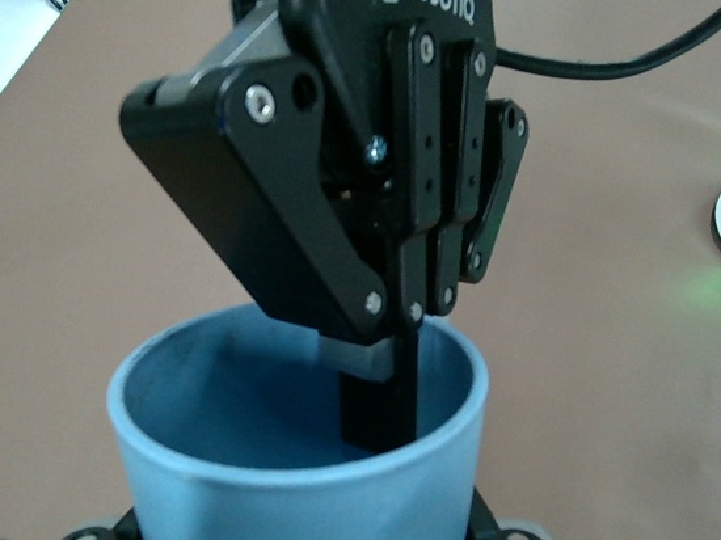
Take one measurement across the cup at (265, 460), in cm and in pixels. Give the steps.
Actual size ≈ 7.0 cm
Opposite edges: (122, 460), (476, 460)
Size in pixels = 476 − 122 = 354 px
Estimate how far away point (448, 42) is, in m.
0.12
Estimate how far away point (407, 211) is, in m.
0.12
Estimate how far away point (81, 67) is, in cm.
65.3
